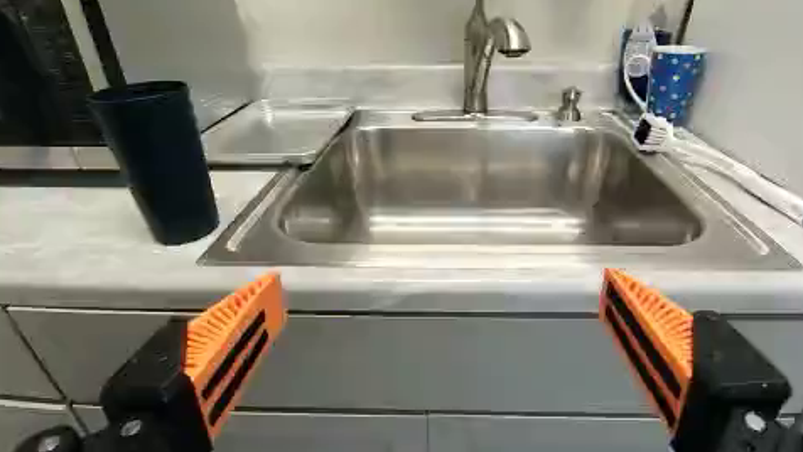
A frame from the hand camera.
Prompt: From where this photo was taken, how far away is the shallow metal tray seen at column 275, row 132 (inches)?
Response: 31.0 in

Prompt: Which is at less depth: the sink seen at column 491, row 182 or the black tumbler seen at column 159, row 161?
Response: The black tumbler

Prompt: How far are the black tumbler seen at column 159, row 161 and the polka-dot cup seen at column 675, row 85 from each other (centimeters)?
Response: 80.3 cm

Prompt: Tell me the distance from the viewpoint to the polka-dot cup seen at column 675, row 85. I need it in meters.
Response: 0.731 m

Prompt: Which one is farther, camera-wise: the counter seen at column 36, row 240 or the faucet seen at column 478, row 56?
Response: The faucet

